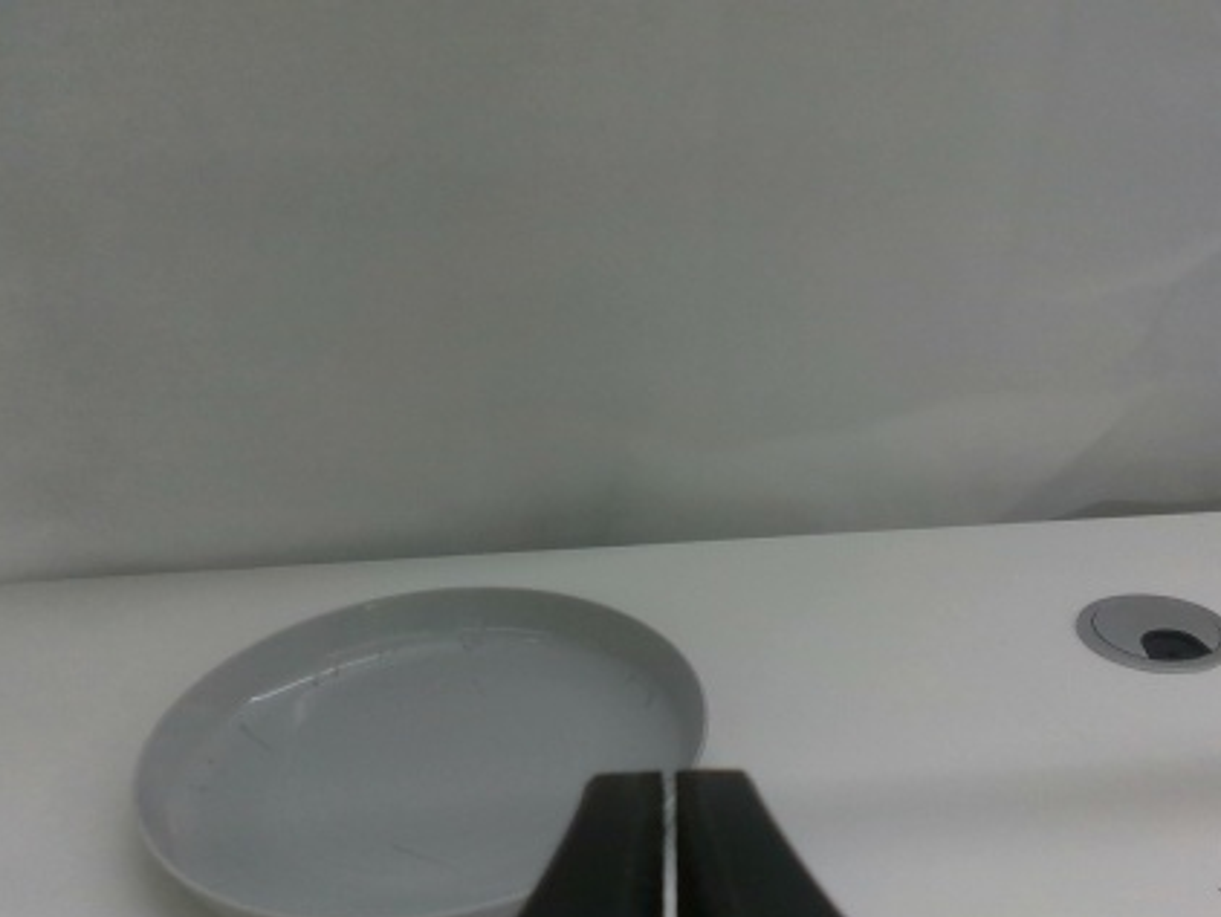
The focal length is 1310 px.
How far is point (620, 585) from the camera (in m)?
0.571
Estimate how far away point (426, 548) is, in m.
0.614
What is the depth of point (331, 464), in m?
0.589
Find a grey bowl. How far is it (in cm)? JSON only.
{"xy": [366, 768], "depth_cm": 44.0}
